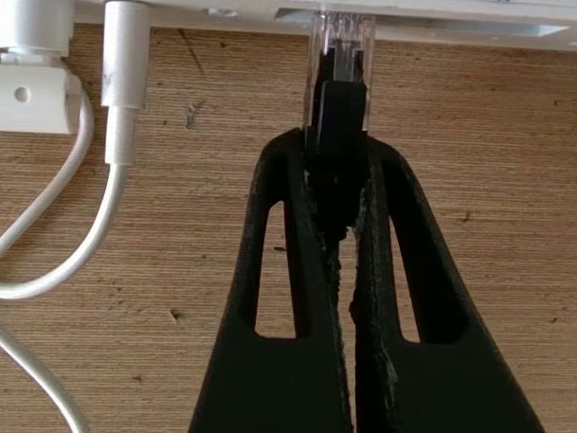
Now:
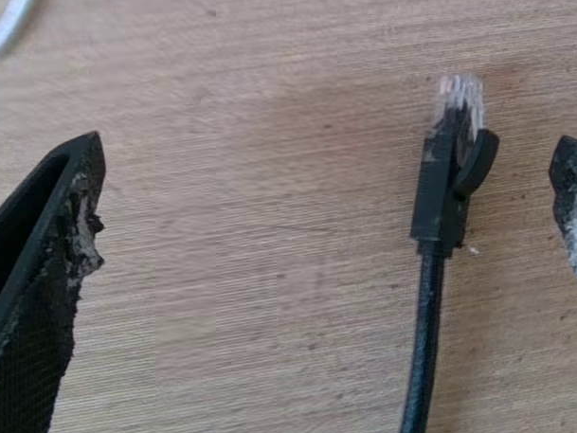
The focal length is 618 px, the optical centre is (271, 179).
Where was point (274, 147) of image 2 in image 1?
out of view
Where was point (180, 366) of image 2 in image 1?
out of view
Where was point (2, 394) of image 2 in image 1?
on the gripper
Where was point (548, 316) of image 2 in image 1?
out of view
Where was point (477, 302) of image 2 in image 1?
out of view
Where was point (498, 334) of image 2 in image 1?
out of view
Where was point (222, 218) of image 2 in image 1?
out of view
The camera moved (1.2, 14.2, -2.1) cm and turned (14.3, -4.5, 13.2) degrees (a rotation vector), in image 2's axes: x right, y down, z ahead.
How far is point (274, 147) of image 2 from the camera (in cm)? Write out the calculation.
Same point in image 1: out of view, so can't triangulate
Estimated depth: about 15.5 cm
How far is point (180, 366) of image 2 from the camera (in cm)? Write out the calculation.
Same point in image 1: out of view, so can't triangulate
Estimated depth: about 14.5 cm
